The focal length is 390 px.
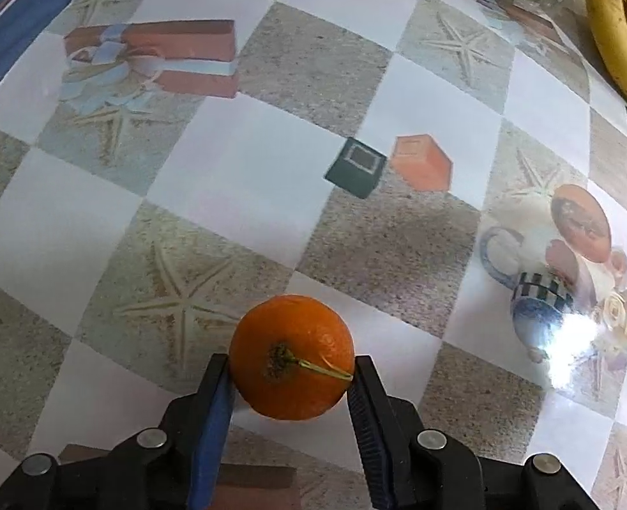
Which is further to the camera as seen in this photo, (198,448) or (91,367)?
(91,367)

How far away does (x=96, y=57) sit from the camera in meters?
0.15

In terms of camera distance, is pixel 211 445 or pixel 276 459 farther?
pixel 276 459

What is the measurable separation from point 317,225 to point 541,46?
0.685 ft

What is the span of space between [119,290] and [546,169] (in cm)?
21.3

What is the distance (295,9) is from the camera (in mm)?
173

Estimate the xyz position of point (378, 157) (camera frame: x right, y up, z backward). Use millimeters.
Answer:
(28, 42, -163)

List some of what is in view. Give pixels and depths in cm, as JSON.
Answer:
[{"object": "orange", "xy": [292, 364], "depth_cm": 9.4}]

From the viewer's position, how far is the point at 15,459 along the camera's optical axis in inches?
4.26

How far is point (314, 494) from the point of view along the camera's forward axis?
0.13 metres

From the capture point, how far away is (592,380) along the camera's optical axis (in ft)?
0.53

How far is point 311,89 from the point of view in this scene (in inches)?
6.52

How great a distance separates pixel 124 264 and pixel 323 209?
8.1 centimetres

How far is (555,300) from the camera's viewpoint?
16.6 centimetres

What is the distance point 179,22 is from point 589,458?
31.2 cm

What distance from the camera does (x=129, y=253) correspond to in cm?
13.8

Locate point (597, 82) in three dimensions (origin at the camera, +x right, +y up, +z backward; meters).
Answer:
(0.212, 0.126, -0.213)
